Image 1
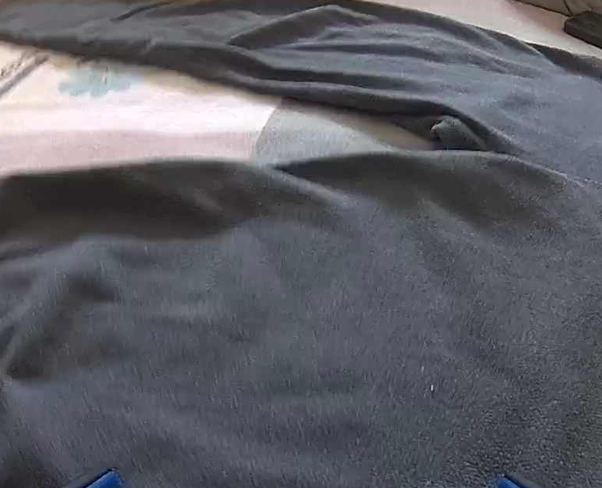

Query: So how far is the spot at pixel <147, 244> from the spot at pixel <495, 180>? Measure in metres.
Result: 0.147
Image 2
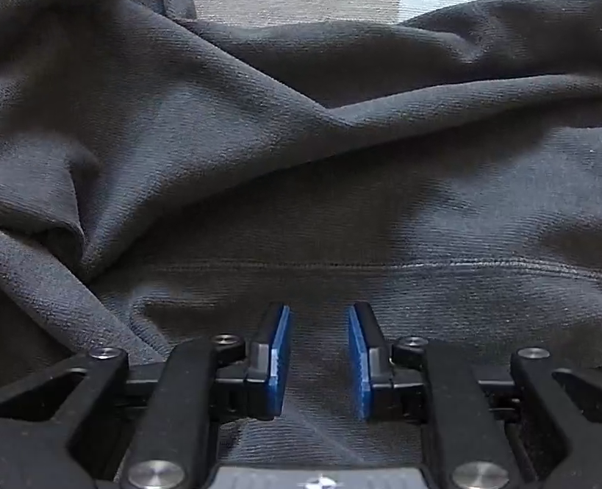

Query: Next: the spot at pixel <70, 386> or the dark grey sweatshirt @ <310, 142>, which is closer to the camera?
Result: spot at pixel <70, 386>
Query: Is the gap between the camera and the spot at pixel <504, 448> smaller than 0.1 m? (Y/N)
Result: Y
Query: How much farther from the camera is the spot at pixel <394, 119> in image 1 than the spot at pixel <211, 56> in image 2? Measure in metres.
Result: 0.090
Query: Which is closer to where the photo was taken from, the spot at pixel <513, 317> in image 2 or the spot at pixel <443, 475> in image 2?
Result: spot at pixel <443, 475> in image 2
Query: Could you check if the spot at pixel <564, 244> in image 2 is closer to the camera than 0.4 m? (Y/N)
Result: Y
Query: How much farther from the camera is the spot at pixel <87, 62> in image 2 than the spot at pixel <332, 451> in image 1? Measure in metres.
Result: 0.062
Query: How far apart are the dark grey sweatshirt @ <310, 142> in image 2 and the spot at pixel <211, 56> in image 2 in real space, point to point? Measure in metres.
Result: 0.056
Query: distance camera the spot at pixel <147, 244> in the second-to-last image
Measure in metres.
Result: 0.226
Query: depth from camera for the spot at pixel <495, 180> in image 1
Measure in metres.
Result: 0.239
